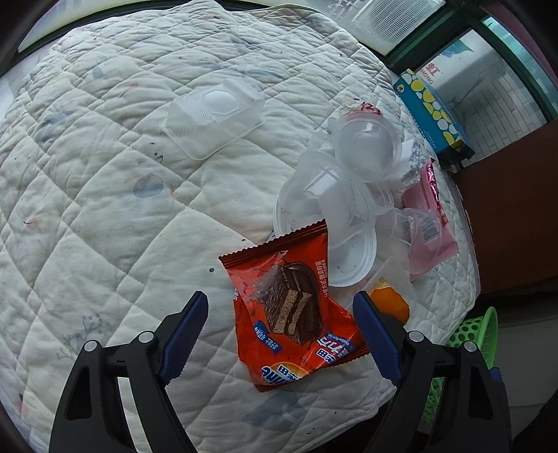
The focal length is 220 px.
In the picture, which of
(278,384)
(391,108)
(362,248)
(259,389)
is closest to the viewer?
(278,384)

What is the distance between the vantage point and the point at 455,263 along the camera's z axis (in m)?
0.272

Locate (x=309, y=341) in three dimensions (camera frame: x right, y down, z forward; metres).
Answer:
(0.018, 0.061, 0.114)

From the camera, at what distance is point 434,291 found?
0.742 ft

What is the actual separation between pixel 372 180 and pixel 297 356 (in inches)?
6.46

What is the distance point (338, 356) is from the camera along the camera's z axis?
0.108m

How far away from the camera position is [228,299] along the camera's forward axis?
13.6 centimetres

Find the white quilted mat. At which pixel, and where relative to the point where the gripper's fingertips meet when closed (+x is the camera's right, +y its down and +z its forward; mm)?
(105, 195), offset (-126, -65, -14)

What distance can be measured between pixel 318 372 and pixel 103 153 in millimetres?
247

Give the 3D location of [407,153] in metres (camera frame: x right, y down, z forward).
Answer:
(0.126, -0.081, 0.170)

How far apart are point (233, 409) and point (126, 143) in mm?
220

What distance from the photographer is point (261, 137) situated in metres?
0.181

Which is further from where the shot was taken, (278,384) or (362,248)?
(362,248)

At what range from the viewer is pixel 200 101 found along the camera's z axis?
13.6 centimetres

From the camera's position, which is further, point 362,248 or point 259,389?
point 362,248

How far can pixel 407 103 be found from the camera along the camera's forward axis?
0.367 m

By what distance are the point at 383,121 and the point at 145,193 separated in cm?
20.9

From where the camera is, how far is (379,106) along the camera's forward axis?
300 millimetres
